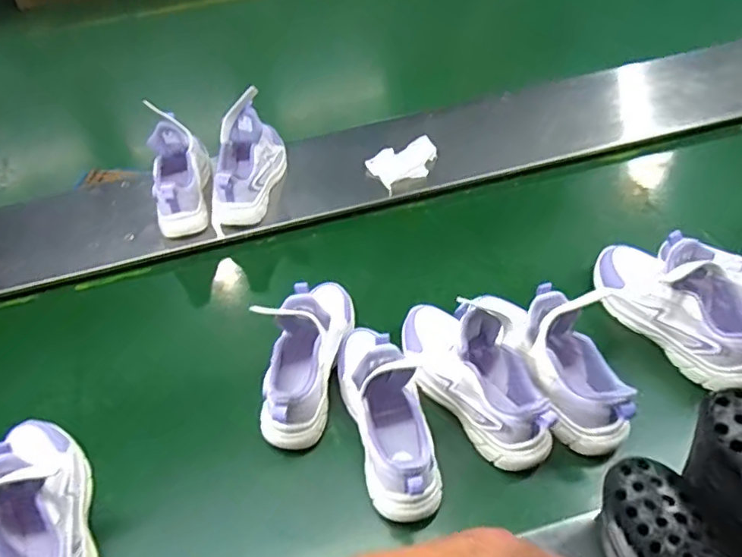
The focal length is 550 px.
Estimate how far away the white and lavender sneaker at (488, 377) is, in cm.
67.7
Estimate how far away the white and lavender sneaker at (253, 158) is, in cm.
96.7
